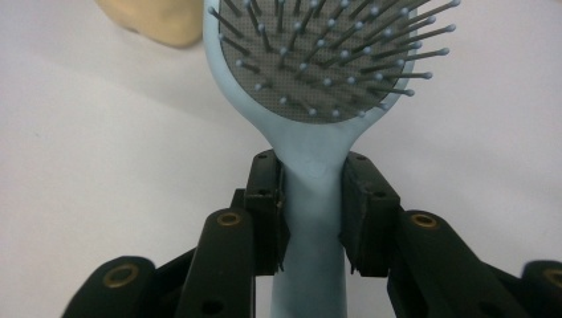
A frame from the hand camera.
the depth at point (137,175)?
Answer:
197mm, roughly.
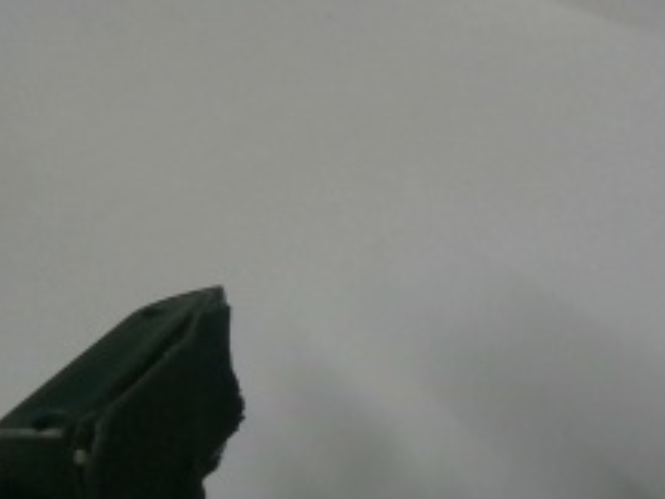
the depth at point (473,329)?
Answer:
147mm, roughly.
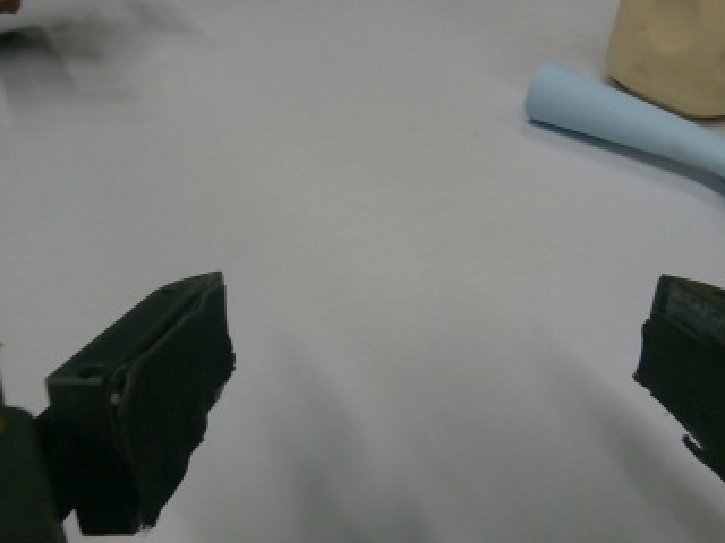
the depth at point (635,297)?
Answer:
180mm, roughly.
